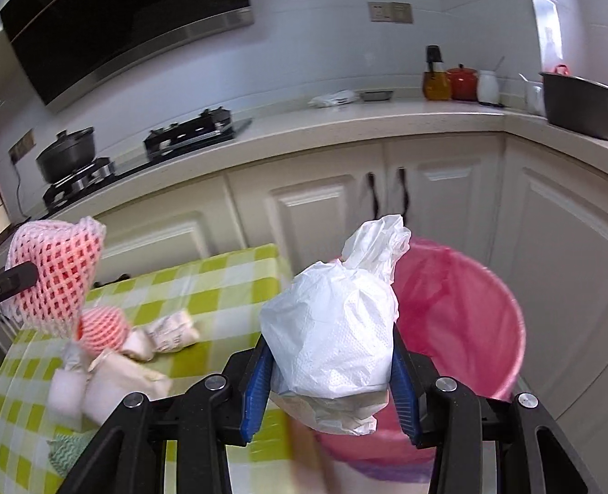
what depth is the surface at x=543, y=382 at
A. 0.245m
B. 0.438m
Answer: B.
distance from the surface at x=431, y=108 to the surface at x=383, y=118?
A. 0.178m
B. 0.667m
C. 0.345m
Answer: A.
Quick one: depth of the surface at x=272, y=491?
A. 0.103m
B. 0.177m
C. 0.035m
D. 0.060m
Answer: B.
The surface at x=494, y=425 — depth?
A. 0.117m
B. 0.055m
C. 0.526m
D. 0.248m
Answer: B.
What is the depth value of the surface at x=343, y=321?
A. 0.179m
B. 0.024m
C. 0.046m
D. 0.091m
Answer: D.
Is the surface at x=431, y=108 or is the surface at x=121, y=151 the farther one from the camera?
A. the surface at x=121, y=151
B. the surface at x=431, y=108
Answer: A.
